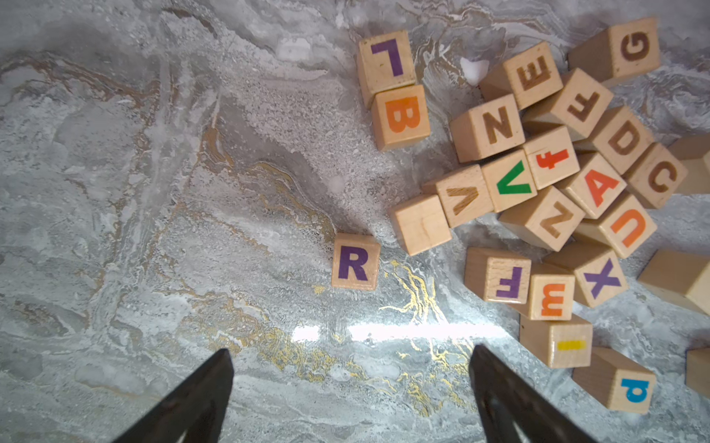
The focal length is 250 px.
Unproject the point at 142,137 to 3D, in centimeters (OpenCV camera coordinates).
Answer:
(-14.9, -5.4, 17.6)

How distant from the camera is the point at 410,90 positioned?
15.0 centimetres

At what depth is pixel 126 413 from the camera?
193 millimetres

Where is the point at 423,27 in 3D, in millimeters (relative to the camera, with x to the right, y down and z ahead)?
(50, -126, 175)

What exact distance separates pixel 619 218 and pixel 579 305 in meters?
0.074

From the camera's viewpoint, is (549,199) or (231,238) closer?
(549,199)

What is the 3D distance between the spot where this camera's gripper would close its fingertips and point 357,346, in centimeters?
10.8

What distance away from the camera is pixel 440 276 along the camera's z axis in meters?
0.191

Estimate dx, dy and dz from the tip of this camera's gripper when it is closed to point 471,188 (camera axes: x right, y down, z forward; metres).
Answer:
(0.074, -0.068, 0.060)

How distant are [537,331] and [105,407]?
1.080ft

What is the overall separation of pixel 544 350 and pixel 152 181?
0.977 ft

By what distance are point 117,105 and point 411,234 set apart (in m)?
0.219

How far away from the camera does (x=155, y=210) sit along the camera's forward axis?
0.181 metres

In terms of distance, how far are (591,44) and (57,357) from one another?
1.418ft

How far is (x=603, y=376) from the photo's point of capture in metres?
0.179

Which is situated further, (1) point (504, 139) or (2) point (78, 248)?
(2) point (78, 248)

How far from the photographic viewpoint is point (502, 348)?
0.648 ft

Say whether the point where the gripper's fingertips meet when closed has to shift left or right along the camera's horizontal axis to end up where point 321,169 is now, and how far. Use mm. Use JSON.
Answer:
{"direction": "left", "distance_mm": 23}

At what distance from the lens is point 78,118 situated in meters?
0.174

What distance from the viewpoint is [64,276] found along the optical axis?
183mm

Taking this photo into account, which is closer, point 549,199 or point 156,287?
point 549,199

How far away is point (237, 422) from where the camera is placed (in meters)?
0.197

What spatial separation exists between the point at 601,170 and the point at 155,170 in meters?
0.300

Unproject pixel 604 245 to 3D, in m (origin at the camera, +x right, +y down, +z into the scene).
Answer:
(0.171, 0.017, 0.168)

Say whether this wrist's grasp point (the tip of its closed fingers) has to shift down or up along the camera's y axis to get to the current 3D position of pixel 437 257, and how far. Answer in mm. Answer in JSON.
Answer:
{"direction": "up", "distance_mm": 22}
